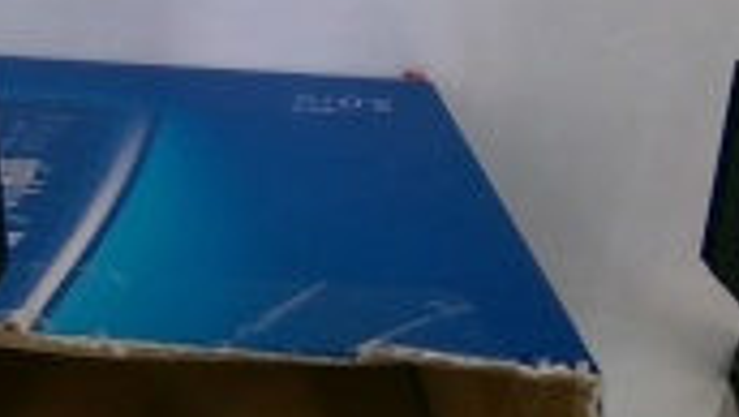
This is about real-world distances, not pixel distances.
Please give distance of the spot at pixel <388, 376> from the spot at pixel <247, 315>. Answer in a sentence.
The straight-line distance between the spot at pixel <388, 376> and the spot at pixel <247, 315> is 16.1 cm.
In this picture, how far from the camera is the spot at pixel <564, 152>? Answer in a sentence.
The depth of the spot at pixel <564, 152> is 35.2 cm.
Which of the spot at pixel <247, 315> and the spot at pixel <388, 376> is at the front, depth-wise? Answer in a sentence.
Of the spot at pixel <247, 315> and the spot at pixel <388, 376>, the camera is closer to the spot at pixel <247, 315>.
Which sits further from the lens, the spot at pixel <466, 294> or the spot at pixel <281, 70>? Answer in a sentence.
Between the spot at pixel <466, 294> and the spot at pixel <281, 70>, the one that lies farther from the camera is the spot at pixel <281, 70>.
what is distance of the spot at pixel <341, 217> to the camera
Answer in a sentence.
The spot at pixel <341, 217> lies at roughly 22.3 cm from the camera.
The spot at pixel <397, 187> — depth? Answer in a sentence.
The spot at pixel <397, 187> sits 24.5 cm from the camera.
